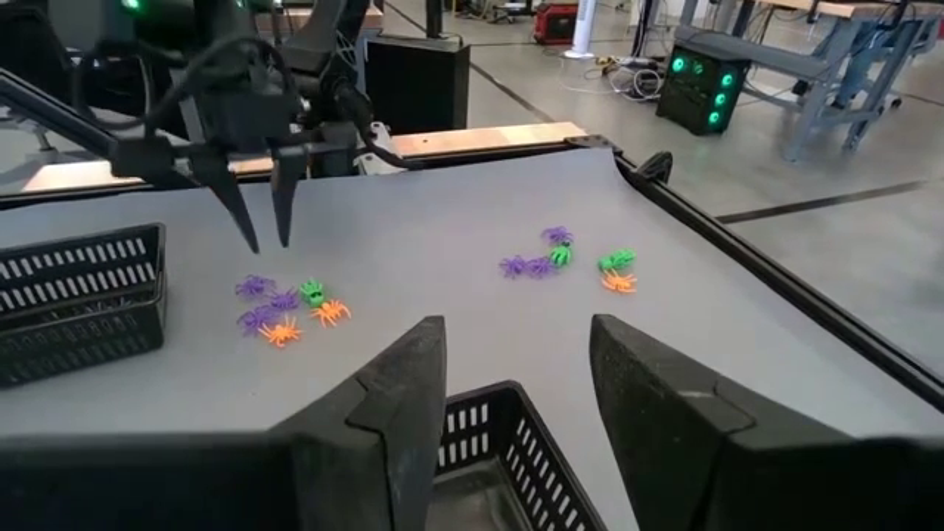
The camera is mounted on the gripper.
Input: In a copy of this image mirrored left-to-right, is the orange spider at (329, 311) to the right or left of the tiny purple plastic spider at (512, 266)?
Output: right
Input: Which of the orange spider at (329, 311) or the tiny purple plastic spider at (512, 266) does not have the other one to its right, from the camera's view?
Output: the tiny purple plastic spider
